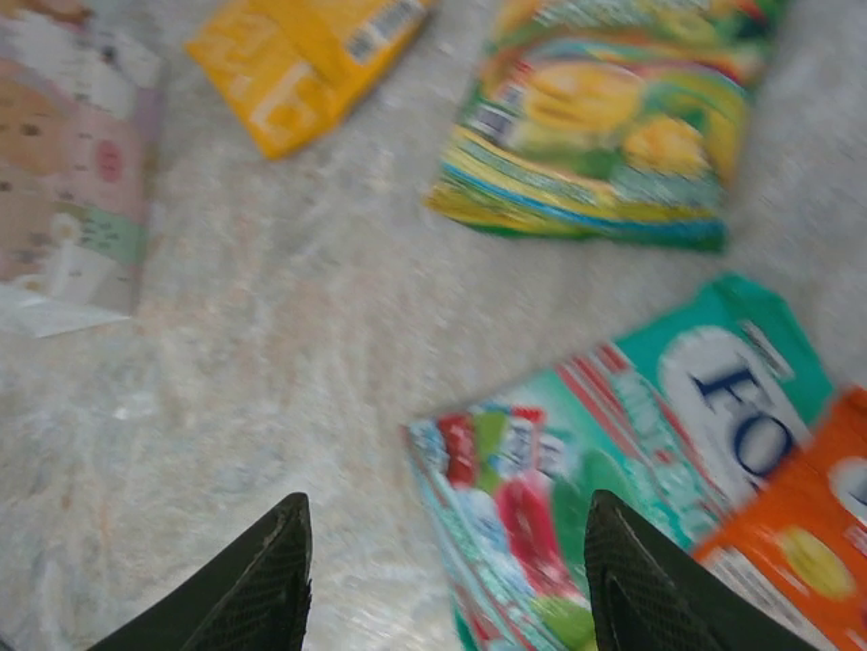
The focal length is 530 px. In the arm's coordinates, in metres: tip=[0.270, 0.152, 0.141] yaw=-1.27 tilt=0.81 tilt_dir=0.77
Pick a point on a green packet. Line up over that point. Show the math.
Green packet: pixel (610, 122)
Spot straight below the gripper: (575, 491)
Error right in the image ≈ 0.023 m
Error up in the image ≈ 0.139 m
Image right, in the arm's axes = (cos(yaw), sin(yaw)) = (cos(-1.27), sin(-1.27)) = (0.296, -0.955)
Image up, in the arm's axes = (-sin(yaw), cos(yaw)) = (0.955, 0.296)
Move = error right × image right + error up × image up = 0.023 × (0.296, -0.955) + 0.139 × (0.955, 0.296) = (0.140, 0.019) m
Target = tip + move = (0.270, 0.152) + (0.140, 0.019) = (0.410, 0.171) m
Length of the move = √(0.140² + 0.019²) = 0.141 m
Lined up before moving (within 0.02 m)? 0.141 ≥ 0.02, so no
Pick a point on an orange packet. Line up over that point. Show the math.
Orange packet: pixel (799, 543)
Spot straight below the gripper: (575, 491)
Error right in the image ≈ 0.064 m
Error up in the image ≈ -0.013 m
Image right, in the arm's axes = (cos(yaw), sin(yaw)) = (cos(-1.27), sin(-1.27)) = (0.296, -0.955)
Image up, in the arm's axes = (-sin(yaw), cos(yaw)) = (0.955, 0.296)
Move = error right × image right + error up × image up = 0.064 × (0.296, -0.955) + (-0.013) × (0.955, 0.296) = (0.007, -0.065) m
Target = tip + move = (0.270, 0.152) + (0.007, -0.065) = (0.277, 0.087) m
Length of the move = √(0.007² + (-0.065)²) = 0.065 m
Lined up before moving (within 0.02 m)? 0.065 ≥ 0.02, so no
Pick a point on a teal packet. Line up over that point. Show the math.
Teal packet: pixel (610, 448)
Spot straight below the gripper: (575, 491)
Error right in the image ≈ 0.013 m
Error up in the image ≈ 0.015 m
Image right, in the arm's axes = (cos(yaw), sin(yaw)) = (cos(-1.27), sin(-1.27)) = (0.296, -0.955)
Image up, in the arm's axes = (-sin(yaw), cos(yaw)) = (0.955, 0.296)
Move = error right × image right + error up × image up = 0.013 × (0.296, -0.955) + 0.015 × (0.955, 0.296) = (0.018, -0.008) m
Target = tip + move = (0.270, 0.152) + (0.018, -0.008) = (0.288, 0.144) m
Length of the move = √(0.018² + (-0.008)²) = 0.01970 m
Lined up before moving (within 0.02 m)? 0.01970 < 0.02, so yes
